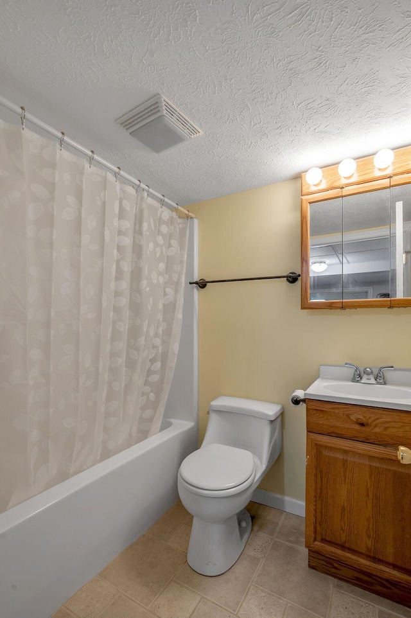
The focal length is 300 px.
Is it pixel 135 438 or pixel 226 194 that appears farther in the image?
pixel 226 194

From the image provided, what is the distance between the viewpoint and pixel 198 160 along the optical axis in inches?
67.7

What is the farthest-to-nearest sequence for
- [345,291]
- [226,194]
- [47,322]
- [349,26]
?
[226,194] → [345,291] → [47,322] → [349,26]

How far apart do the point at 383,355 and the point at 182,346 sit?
1.34m

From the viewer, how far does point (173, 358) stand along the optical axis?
2041 mm

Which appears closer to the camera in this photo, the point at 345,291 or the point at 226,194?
the point at 345,291

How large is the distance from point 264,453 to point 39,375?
129cm

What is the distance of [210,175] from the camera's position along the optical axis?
1.90 meters

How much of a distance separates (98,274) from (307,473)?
1.41 meters

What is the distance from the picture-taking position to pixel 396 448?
127 centimetres

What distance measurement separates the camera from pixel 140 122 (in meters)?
1.37

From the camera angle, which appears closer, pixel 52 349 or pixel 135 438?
pixel 52 349

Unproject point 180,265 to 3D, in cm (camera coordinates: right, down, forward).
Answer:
(-18, -30, 210)

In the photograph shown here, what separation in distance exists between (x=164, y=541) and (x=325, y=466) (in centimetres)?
100

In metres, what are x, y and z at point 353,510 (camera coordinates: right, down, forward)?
(0.67, 0.91, 1.35)

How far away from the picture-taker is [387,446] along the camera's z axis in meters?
1.29

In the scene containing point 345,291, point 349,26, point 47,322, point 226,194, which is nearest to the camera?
point 349,26

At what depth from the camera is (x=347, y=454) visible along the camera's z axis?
4.50ft

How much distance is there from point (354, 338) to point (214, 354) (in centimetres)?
96

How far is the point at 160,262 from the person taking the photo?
6.31ft

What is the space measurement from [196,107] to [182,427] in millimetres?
1921

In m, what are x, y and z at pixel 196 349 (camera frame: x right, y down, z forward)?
(-0.07, 0.31, 2.29)

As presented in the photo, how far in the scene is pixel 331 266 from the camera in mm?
1767
